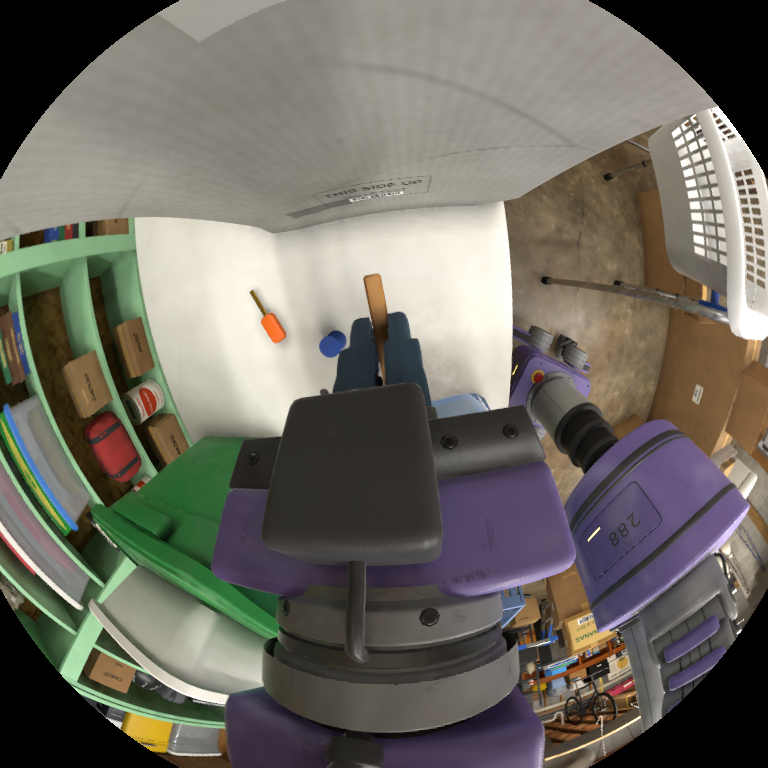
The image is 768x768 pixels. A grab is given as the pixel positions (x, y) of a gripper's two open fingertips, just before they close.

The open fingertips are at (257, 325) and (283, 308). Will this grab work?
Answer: Yes

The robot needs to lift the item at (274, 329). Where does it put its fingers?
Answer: [[258, 321], [277, 306]]

